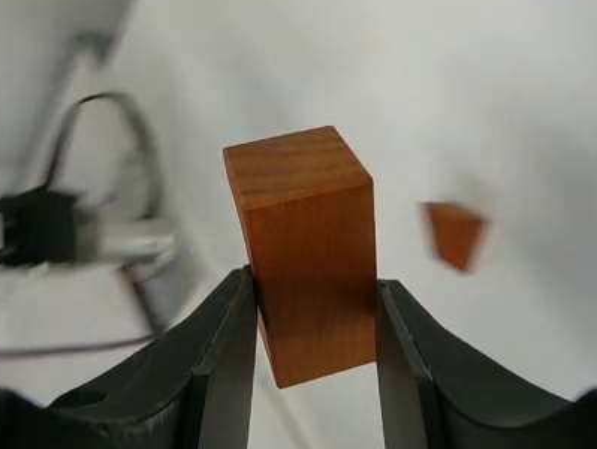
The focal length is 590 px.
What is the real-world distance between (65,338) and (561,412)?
0.900 metres

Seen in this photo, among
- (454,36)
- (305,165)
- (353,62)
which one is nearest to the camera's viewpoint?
(305,165)

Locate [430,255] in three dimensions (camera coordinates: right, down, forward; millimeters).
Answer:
(93, 22, 415)

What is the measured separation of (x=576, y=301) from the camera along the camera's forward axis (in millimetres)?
341

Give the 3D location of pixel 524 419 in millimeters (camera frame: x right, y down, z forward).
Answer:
(24, 21, 62)

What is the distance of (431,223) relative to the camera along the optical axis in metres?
0.403

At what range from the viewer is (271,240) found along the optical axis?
0.132 m

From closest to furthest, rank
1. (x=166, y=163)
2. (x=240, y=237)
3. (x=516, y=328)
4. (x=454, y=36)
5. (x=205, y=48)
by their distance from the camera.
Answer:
(x=516, y=328) < (x=454, y=36) < (x=240, y=237) < (x=205, y=48) < (x=166, y=163)

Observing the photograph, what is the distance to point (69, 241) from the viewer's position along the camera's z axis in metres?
0.551

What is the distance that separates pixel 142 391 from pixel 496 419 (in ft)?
0.146

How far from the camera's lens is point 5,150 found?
922 mm

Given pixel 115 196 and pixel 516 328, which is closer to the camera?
pixel 516 328

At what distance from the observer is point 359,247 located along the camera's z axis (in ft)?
0.457

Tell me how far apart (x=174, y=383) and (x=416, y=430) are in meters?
0.034

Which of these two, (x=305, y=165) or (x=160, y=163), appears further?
(x=160, y=163)

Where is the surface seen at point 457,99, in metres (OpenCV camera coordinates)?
(0.109, -0.086, 0.399)

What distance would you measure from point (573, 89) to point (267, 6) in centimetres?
30.8

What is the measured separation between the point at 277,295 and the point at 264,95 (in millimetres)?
430

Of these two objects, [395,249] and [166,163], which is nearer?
[395,249]

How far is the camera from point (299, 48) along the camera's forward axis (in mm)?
513

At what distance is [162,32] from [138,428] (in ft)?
2.246

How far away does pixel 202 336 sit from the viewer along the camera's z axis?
3.98 inches

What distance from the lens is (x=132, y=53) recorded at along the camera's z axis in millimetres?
730
